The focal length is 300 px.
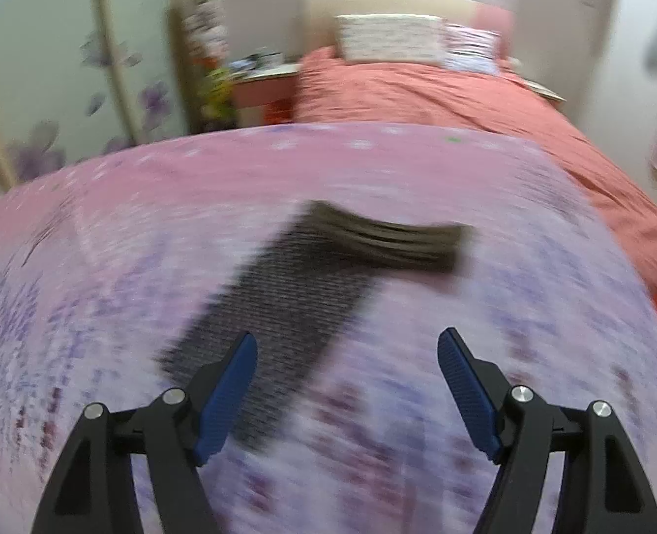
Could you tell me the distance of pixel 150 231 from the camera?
0.209 m

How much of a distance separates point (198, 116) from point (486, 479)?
2357 millimetres

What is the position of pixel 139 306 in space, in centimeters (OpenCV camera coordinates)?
(-12.0, 2.5, 16.3)

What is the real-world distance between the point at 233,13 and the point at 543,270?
221.3 centimetres

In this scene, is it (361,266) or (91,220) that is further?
(91,220)

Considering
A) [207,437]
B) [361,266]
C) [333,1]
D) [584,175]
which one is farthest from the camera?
[333,1]

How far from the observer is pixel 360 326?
151 mm

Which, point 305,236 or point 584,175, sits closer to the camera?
point 305,236

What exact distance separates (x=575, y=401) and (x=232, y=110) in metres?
2.151

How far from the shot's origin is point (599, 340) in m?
0.129

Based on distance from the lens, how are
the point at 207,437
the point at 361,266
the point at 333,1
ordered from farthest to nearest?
1. the point at 333,1
2. the point at 361,266
3. the point at 207,437

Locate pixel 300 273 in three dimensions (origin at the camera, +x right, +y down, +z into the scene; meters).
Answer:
(-0.016, 0.004, 0.176)

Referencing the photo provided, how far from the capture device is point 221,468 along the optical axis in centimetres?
10.6

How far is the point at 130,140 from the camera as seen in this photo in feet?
3.993

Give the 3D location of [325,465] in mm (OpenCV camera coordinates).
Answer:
(-3, 83, 107)

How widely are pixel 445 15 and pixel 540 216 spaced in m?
2.093

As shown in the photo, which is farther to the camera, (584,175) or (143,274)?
(584,175)

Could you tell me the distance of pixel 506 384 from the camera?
7.6 centimetres

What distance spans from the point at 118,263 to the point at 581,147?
1.534 m

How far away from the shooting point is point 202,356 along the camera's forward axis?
142 mm

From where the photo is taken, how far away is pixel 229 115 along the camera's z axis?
1.804 meters

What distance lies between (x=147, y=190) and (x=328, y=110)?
3.068 feet

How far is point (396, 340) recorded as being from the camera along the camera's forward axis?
0.476 ft
